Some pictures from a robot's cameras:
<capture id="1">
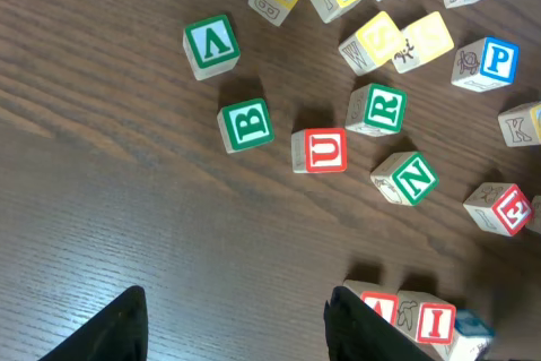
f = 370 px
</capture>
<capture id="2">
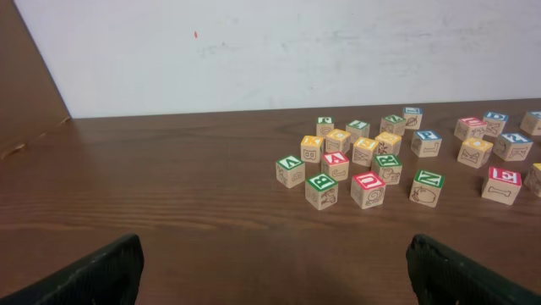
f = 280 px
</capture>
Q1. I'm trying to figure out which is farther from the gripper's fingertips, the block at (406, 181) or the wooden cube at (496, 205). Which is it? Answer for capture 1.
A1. The wooden cube

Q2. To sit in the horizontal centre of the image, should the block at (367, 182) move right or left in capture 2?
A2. Left

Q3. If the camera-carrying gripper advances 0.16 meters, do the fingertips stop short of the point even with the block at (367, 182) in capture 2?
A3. Yes

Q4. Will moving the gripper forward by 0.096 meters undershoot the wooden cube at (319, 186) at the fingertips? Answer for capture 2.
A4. Yes

